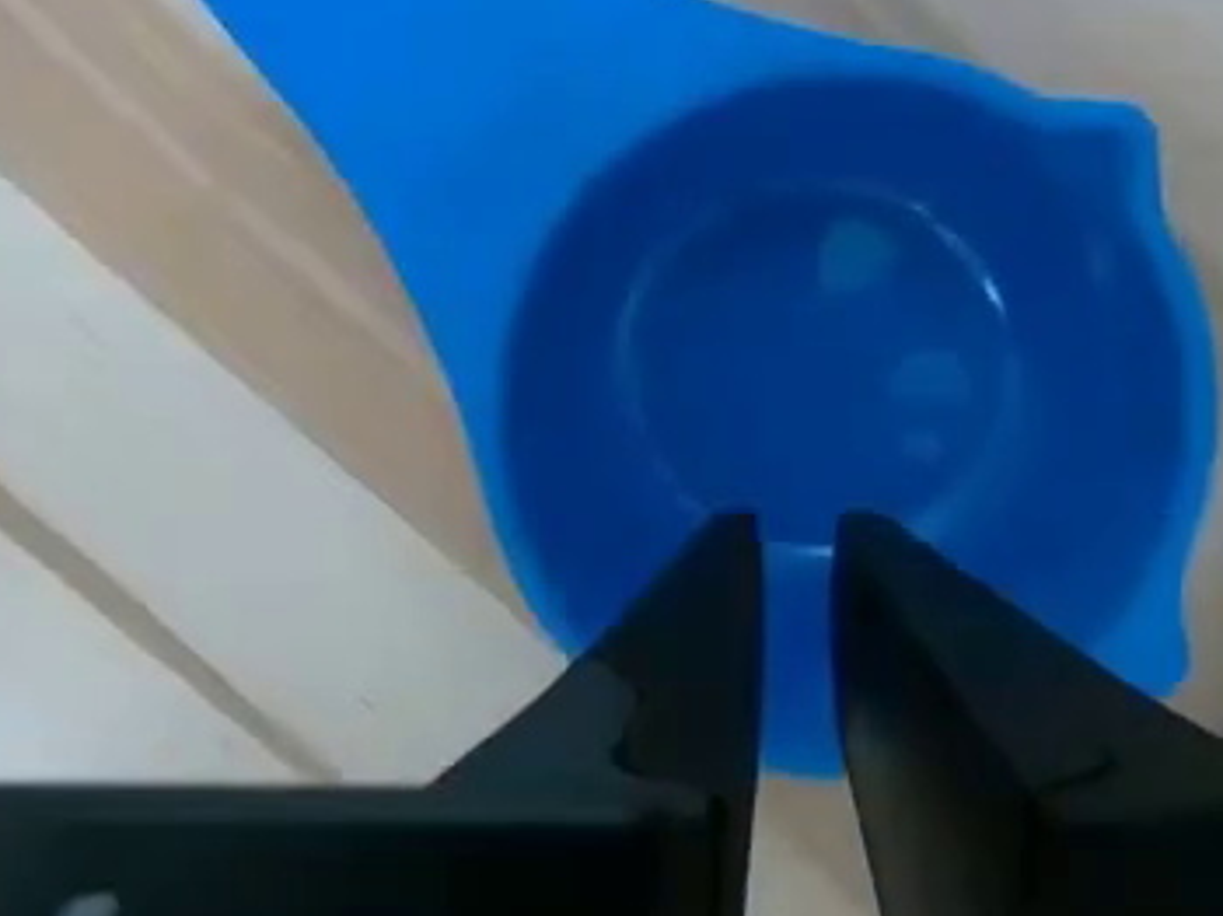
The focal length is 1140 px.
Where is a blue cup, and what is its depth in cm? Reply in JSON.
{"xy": [791, 260], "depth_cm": 13.9}
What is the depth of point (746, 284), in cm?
13.9
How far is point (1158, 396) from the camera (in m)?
0.126
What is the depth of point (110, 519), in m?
0.176
